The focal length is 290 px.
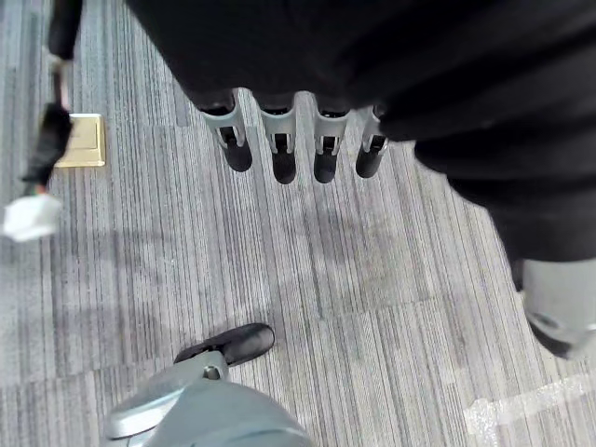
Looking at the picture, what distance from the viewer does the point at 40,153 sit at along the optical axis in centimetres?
23.8

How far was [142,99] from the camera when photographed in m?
0.616

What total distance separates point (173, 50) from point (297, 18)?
35 millimetres

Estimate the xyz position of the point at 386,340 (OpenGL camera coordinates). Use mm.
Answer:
(176, -218, -634)

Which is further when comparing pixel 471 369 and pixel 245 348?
pixel 471 369

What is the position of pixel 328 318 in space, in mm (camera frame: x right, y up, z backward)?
(49, -164, -615)

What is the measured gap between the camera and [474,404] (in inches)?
25.76

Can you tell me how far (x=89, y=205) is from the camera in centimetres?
56.3

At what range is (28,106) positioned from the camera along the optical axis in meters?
0.579

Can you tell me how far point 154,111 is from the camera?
0.617 m

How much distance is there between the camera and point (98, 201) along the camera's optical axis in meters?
0.567

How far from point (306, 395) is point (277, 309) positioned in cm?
17.8

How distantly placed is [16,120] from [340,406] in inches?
33.95

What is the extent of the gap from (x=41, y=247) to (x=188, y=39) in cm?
65.4

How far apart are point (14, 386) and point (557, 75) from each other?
0.746m

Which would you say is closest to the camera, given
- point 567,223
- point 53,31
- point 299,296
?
point 567,223

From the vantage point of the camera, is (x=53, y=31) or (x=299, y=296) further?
(x=299, y=296)

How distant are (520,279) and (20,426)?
733 mm

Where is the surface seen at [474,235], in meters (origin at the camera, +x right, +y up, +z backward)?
(0.422, 0.013, -0.730)

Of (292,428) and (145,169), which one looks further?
(145,169)

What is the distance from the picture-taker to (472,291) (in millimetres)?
700

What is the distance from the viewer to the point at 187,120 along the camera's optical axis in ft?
2.052

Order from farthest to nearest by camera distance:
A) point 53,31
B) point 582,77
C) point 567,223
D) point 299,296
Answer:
point 299,296 → point 53,31 → point 567,223 → point 582,77
